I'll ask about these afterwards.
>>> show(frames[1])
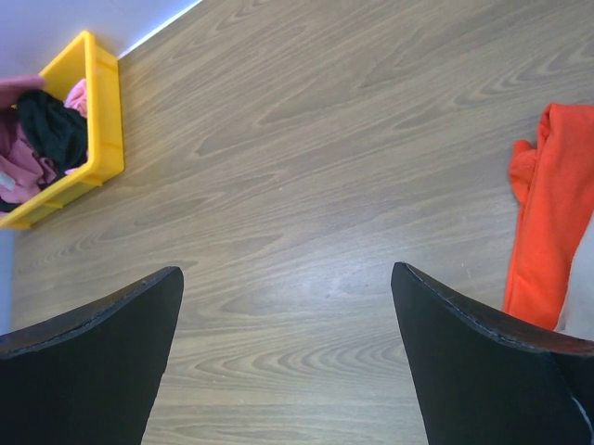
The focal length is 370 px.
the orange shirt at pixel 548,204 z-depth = 25.1 centimeters.
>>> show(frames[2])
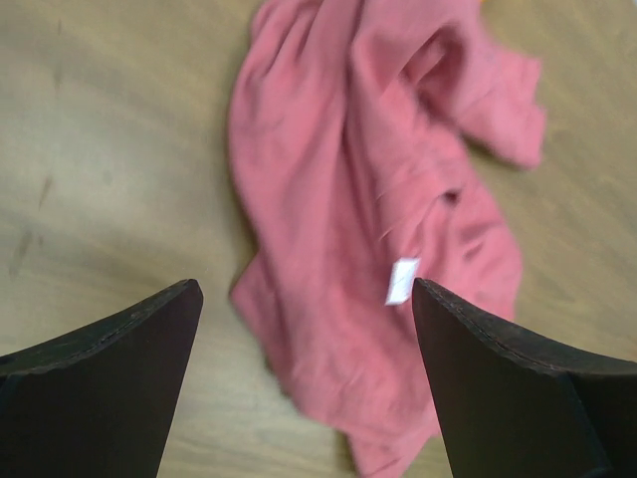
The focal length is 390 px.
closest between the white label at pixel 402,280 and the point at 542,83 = The white label at pixel 402,280.
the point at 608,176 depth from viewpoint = 44.9 centimeters.
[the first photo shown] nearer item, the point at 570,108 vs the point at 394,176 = The point at 570,108.
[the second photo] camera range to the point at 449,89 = 25.7 centimeters.
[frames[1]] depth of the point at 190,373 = 45.0 centimeters.
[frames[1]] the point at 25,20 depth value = 55.3 centimeters.
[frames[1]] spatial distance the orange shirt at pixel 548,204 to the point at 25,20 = 72.5 centimeters.
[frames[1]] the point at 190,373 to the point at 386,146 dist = 35.2 centimeters.
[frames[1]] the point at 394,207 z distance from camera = 34.3 centimeters.
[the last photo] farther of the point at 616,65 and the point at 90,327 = The point at 616,65.
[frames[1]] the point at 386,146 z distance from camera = 35.6 centimeters.
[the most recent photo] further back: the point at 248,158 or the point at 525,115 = The point at 525,115.
